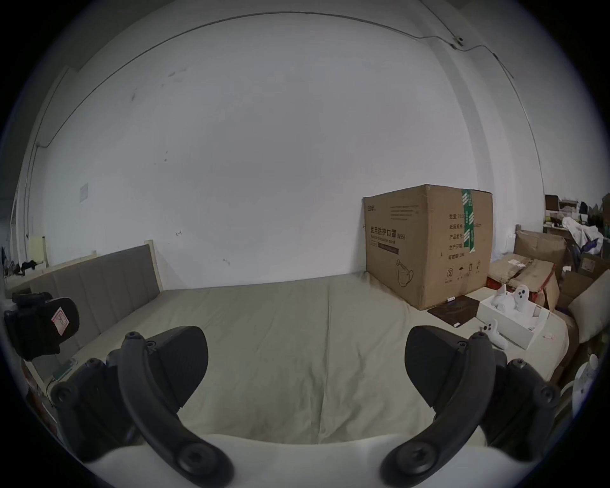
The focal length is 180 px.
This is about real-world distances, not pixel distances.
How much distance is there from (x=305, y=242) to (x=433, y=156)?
1229 millimetres

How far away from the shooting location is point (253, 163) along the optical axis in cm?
102.4

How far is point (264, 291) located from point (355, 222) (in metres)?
0.71

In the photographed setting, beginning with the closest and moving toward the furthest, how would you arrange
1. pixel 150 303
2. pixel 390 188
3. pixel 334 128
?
pixel 150 303 < pixel 334 128 < pixel 390 188

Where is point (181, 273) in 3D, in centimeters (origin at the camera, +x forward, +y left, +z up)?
(107.1, 86.5, -20.7)

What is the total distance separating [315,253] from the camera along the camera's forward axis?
45.29 inches

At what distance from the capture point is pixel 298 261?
114.6cm

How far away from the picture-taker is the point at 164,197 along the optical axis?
984 mm

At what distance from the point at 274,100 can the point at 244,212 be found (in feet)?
2.59

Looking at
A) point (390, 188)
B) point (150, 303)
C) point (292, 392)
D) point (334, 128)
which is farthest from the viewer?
point (390, 188)

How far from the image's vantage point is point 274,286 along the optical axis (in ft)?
3.43

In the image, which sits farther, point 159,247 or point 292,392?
point 159,247

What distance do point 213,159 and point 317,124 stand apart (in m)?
0.71

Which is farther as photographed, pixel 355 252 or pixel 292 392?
pixel 355 252

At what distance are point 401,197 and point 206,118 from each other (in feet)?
4.30

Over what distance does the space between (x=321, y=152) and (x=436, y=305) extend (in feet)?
3.45

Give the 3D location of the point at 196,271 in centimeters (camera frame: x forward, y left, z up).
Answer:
(108.3, 73.7, -18.7)

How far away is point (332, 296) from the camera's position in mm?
850

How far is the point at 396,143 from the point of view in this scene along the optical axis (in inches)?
41.78

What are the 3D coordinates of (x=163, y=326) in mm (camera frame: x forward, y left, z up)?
(581, 626, -364)

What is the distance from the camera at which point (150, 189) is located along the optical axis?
958 millimetres

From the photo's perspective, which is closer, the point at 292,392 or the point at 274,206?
the point at 292,392

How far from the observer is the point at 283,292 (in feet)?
3.12
